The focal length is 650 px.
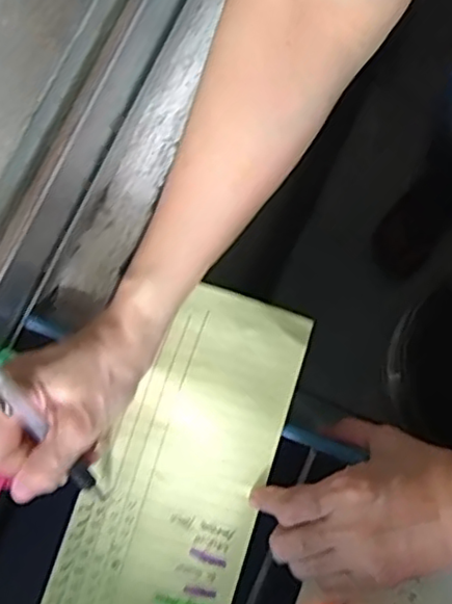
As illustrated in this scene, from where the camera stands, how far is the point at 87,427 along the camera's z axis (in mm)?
357

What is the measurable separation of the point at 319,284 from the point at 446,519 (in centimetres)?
85.9

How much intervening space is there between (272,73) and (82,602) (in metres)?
0.323

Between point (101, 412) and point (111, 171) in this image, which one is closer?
point (101, 412)

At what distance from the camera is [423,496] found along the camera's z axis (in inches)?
13.94

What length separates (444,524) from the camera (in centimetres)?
35.1

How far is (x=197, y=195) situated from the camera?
36.8 cm

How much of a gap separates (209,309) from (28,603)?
0.207m

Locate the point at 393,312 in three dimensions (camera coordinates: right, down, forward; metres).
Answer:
(0.311, 0.019, 1.185)

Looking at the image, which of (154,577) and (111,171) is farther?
(111,171)

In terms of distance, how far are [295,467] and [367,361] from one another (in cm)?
81.0

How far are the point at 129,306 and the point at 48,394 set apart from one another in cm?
6.3

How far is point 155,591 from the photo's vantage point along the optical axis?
39.5cm

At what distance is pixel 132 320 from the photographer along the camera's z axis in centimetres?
37.1

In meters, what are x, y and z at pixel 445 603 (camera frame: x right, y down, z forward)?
(0.131, 0.181, 0.374)

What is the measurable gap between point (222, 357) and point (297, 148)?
14.0 centimetres

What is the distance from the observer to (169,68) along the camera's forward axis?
491 mm

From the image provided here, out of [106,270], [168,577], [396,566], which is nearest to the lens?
[396,566]

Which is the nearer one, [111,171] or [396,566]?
[396,566]

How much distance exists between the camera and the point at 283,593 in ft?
1.270

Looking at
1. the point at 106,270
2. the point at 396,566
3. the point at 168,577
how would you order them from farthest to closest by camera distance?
the point at 106,270 > the point at 168,577 > the point at 396,566

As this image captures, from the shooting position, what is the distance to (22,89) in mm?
1693

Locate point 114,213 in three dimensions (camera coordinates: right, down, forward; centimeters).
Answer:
(-7.7, -6.2, 47.4)
